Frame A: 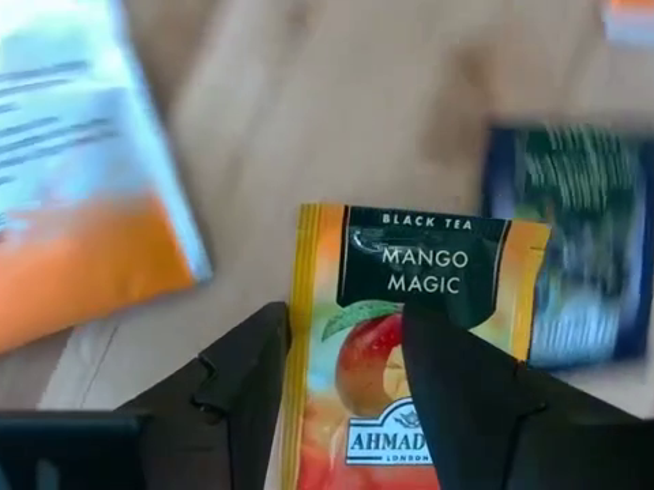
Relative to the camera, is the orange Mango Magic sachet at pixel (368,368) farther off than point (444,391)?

yes

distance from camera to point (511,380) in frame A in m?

0.069 m

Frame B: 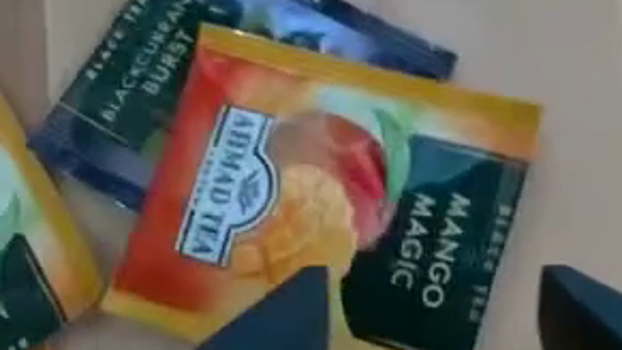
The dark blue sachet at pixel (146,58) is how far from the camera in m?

0.165 m

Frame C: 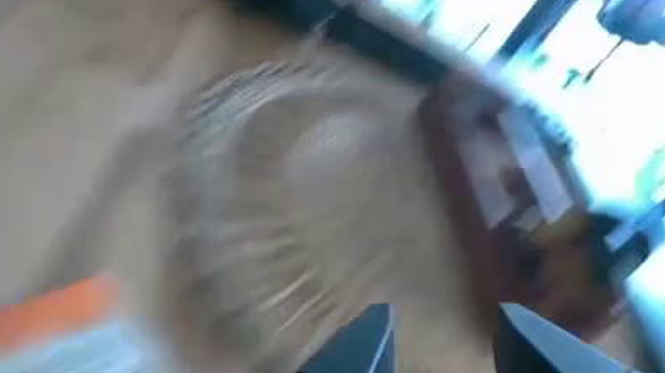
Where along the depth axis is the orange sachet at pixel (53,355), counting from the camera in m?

0.235 m

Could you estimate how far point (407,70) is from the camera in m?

0.585 m

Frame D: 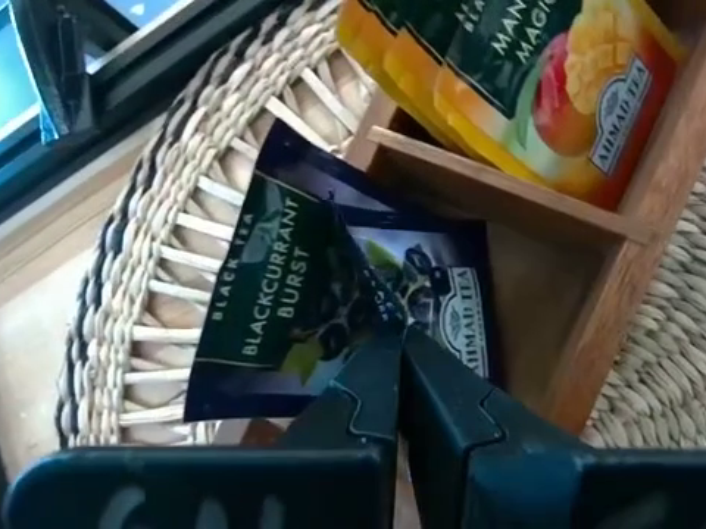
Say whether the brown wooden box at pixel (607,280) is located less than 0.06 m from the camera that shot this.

no

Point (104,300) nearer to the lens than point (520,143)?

no

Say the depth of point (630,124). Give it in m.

0.122 m

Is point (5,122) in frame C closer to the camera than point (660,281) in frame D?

no

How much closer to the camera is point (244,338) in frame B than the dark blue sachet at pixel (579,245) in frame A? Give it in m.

0.028 m

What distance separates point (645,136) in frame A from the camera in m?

0.110 m

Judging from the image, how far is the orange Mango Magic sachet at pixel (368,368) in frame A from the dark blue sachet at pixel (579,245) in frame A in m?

0.058 m

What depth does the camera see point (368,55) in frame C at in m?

0.564 m

